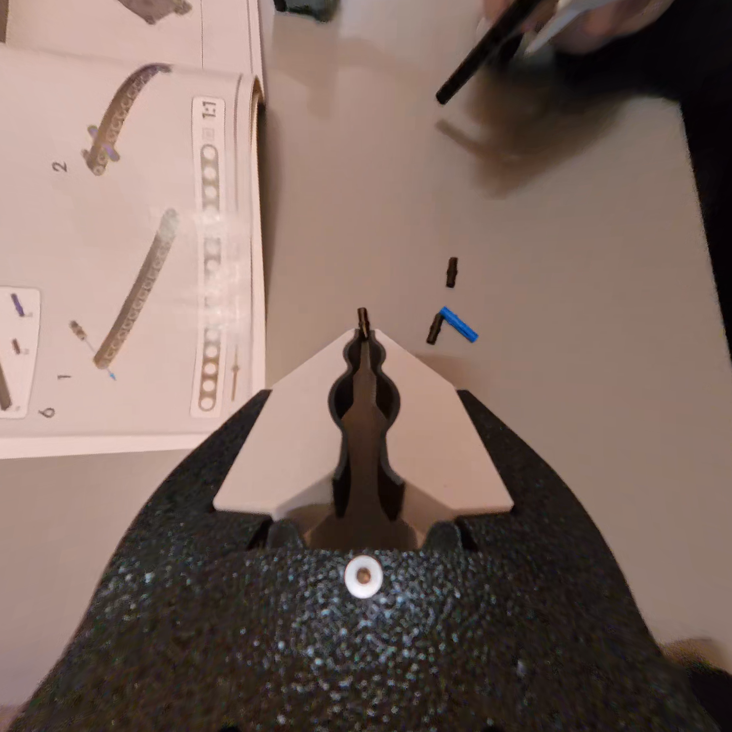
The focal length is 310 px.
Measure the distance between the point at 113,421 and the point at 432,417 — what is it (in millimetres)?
138

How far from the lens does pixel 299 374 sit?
0.104m

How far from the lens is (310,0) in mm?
180

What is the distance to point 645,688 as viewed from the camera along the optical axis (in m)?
0.042

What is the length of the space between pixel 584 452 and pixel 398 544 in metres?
0.106

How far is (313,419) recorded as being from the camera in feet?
0.282

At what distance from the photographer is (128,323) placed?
140mm

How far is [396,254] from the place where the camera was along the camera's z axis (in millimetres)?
167

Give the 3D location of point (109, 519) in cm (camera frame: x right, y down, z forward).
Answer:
(-10.7, 6.4, 12.8)

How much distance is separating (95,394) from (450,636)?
0.162m

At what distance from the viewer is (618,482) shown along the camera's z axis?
0.157 m

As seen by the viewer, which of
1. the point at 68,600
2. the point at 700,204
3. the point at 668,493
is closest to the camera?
the point at 68,600

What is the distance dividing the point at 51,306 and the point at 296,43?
0.654ft

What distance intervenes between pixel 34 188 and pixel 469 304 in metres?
0.204

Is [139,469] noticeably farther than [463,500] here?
Yes

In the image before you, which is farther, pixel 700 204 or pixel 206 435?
pixel 700 204

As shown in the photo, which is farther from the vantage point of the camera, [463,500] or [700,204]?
[700,204]

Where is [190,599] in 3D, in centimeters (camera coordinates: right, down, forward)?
(-2.7, 3.6, 4.7)

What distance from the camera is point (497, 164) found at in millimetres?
186

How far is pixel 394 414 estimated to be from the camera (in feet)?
0.298

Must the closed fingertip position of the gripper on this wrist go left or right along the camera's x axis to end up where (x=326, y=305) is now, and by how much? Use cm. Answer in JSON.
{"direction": "left", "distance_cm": 2.0}

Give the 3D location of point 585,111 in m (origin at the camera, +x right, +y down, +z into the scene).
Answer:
(0.144, -0.168, 0.202)

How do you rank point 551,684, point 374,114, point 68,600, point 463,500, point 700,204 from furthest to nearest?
1. point 700,204
2. point 374,114
3. point 68,600
4. point 463,500
5. point 551,684

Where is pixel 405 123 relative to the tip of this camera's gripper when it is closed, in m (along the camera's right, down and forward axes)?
(0.024, -0.130, 0.031)

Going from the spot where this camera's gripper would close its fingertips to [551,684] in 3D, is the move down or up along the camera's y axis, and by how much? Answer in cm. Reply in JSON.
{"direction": "down", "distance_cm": 5.6}

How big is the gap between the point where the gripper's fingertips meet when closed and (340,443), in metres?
0.082

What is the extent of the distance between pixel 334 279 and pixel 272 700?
150mm
